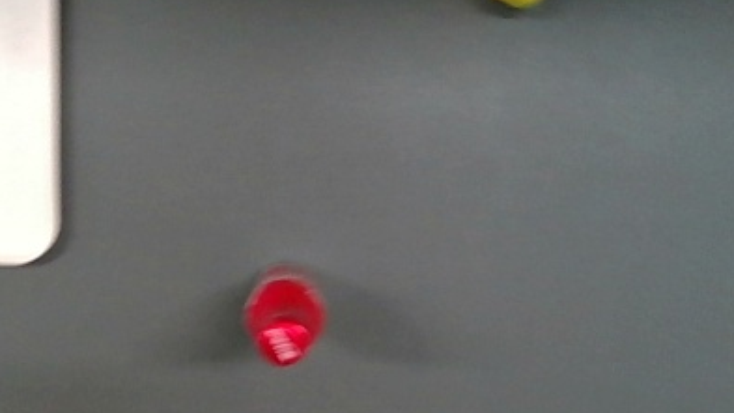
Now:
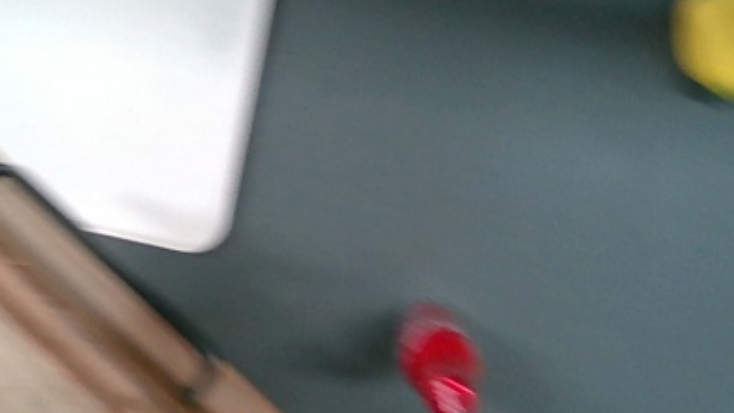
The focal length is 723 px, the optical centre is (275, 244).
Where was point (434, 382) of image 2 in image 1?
[270, 331]
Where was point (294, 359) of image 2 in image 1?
[157, 353]
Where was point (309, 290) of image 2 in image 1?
[158, 278]
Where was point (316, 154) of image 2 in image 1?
[136, 137]
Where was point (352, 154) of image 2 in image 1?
[172, 130]
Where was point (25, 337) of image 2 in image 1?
moved
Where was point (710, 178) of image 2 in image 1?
[526, 89]
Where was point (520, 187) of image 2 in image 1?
[346, 132]
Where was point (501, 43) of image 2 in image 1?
out of view
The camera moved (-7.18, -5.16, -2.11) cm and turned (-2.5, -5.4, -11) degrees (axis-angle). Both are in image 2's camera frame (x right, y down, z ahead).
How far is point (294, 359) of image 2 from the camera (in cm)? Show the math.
Same point in image 1: (157, 353)
Lens distortion: small
Corrected for the turn = (157, 353) rotated by (2.5, 5.4, 11) degrees = (211, 302)
Shift in x = 211 - 294 = -83 px
Pixels from centre = 211 - 275 = -64 px
Depth = (focal length * move right - pixels from centre * move ahead) / shift = (723 * (-7.18) - (-64) * (-2.11)) / (-83) = (-5191.14 - 135.04) / (-83) = -5326.18 / (-83) = 64.2 cm
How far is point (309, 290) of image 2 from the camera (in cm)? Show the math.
Same point in image 1: (158, 278)
Lens distortion: small
Corrected for the turn = (158, 278) rotated by (2.5, 5.4, 11) degrees = (225, 230)
Shift in x = 225 - 309 = -84 px
Pixels from centre = 225 - 275 = -50 px
Depth = (focal length * move right - pixels from centre * move ahead) / shift = (723 * (-7.18) - (-50) * (-2.11)) / (-84) = (-5191.14 - 105.5) / (-84) = -5296.64 / (-84) = 63.1 cm
